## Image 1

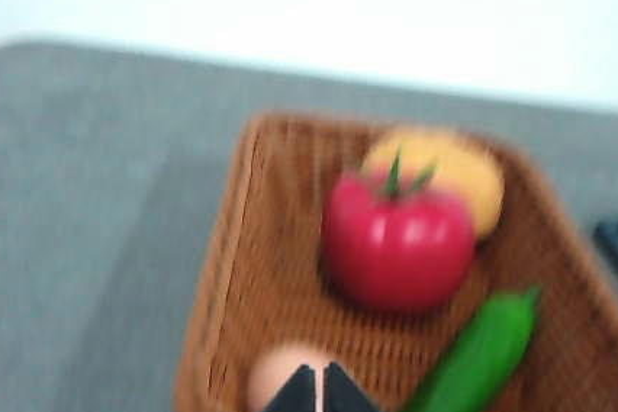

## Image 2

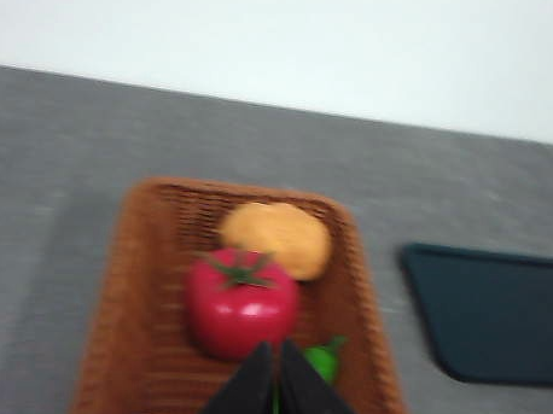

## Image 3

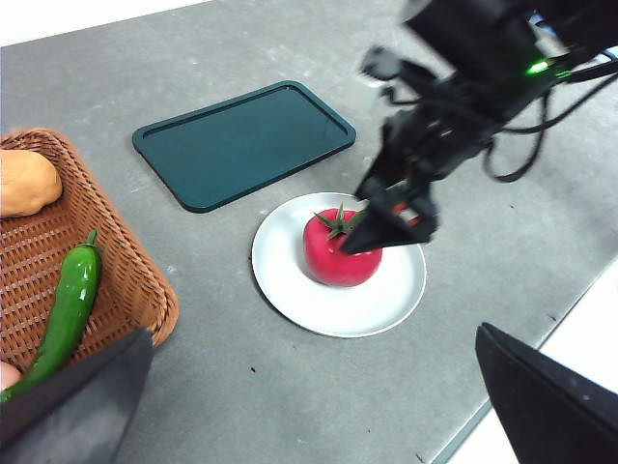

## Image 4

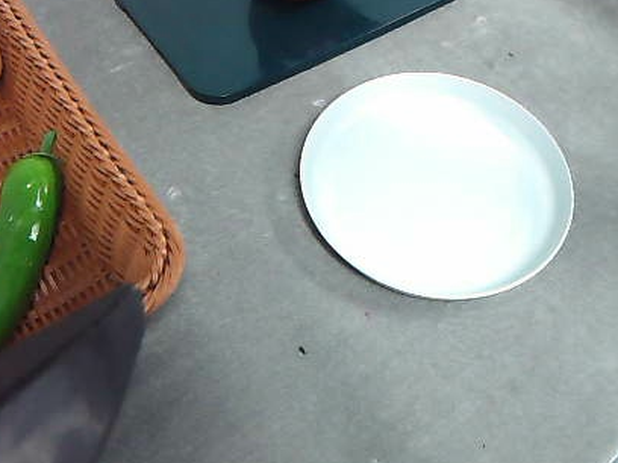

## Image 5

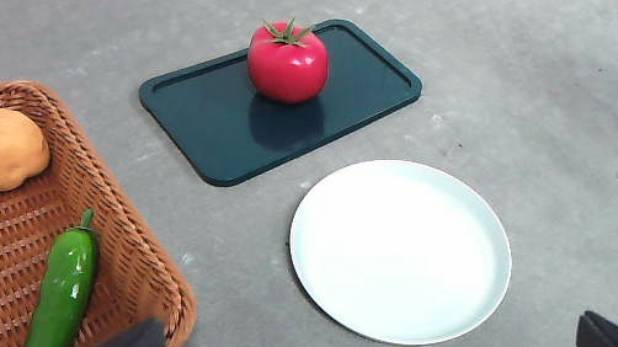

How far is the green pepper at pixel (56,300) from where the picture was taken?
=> About 0.372 m
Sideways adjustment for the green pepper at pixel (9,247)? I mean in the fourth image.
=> Left: 0.210 m
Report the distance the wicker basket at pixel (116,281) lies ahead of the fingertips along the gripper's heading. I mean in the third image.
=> About 0.257 m
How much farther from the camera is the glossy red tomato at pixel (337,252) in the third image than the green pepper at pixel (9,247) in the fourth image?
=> 0.065 m
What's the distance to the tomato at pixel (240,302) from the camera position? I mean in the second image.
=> About 0.368 m
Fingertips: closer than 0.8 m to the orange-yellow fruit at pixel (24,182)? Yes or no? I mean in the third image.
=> Yes
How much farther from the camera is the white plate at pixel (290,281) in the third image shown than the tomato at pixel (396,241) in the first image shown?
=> 0.130 m
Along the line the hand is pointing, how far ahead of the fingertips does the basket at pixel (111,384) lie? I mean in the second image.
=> About 0.172 m
